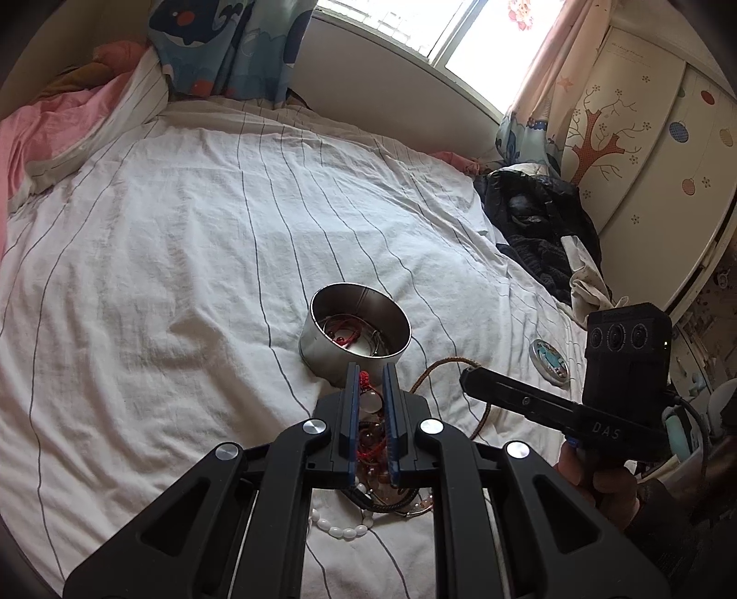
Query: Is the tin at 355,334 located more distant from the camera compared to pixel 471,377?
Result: yes
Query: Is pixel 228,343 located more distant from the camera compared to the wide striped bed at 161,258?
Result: no
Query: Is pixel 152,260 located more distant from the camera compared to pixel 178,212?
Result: no
